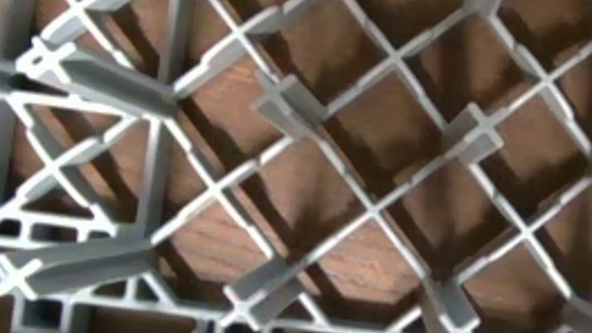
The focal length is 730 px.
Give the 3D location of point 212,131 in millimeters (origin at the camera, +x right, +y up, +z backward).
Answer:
(-28, 12, -277)

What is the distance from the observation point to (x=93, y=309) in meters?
0.28

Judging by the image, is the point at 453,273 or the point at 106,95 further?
the point at 453,273

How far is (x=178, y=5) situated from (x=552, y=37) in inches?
5.25

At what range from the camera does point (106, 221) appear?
0.884ft

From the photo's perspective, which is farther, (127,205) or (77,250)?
(127,205)

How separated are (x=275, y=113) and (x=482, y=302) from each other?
0.11 metres

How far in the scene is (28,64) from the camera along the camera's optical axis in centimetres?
27.3

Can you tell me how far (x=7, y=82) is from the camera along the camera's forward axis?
27.2 cm

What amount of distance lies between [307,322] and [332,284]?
0.02 metres

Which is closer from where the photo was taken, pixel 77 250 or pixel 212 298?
pixel 77 250

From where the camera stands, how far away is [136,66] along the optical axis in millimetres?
280

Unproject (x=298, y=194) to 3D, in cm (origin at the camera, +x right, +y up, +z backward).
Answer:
(0.2, -1.0, -27.1)

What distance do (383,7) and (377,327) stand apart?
0.377 feet

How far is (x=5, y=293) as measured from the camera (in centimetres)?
27.2

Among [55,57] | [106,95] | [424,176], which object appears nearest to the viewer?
[55,57]

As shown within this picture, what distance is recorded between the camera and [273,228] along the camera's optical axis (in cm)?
27.3

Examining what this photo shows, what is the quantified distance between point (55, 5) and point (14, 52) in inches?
0.85

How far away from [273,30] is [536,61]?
0.313ft

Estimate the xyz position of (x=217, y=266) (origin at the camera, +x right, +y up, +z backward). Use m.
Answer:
(-0.027, -0.036, -0.275)

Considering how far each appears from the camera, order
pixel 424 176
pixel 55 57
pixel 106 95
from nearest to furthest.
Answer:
pixel 55 57
pixel 106 95
pixel 424 176

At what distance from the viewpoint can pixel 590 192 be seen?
0.26 metres

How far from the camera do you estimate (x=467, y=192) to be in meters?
0.26
